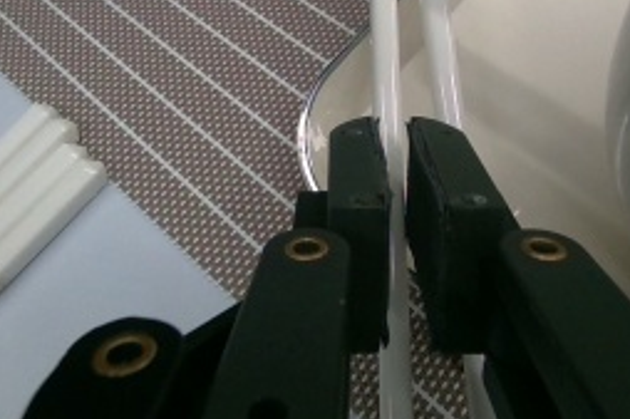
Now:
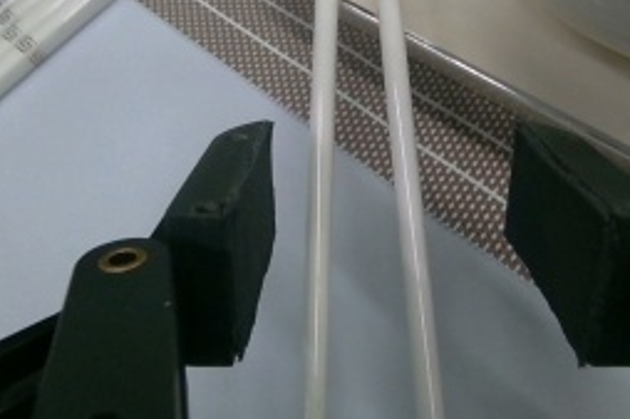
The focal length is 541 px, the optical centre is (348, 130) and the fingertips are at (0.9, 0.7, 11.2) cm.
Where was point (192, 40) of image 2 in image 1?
[192, 259]
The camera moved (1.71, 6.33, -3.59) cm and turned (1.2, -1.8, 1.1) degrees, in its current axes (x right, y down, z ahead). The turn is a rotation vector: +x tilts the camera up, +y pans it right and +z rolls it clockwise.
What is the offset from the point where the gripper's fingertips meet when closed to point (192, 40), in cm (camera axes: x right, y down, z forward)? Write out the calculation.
Same point in image 1: (192, 259)
Lens distortion: small
Without the rotation = (192, 259) rotated by (-1.2, 1.8, -1.1) degrees = (212, 273)
Parallax in y = 273 - 40 = 233 px
Pixels from centre = 273 - 130 = 143 px
Depth = (focal length × move down - pixels from centre × move ahead) / parallax = (541 × 6.33 - 143 × (-3.59)) / 233 = (3424.53 - (-513.37)) / 233 = 3937.9 / 233 = 16.9 cm
Right of the camera = (x - centre x) × depth / focal length = (192 - 348) × 16.9 / 541 = -4.9 cm
Down from the camera = (y - centre y) × depth / focal length = (40 - 130) × 16.9 / 541 = -2.8 cm
Offset = (right, down, depth) - fingertips = (-4.9, -2.8, 16.9) - (0.9, 0.7, 11.2) = (-5.8, -3.5, 5.7) cm
Between the fingers? no
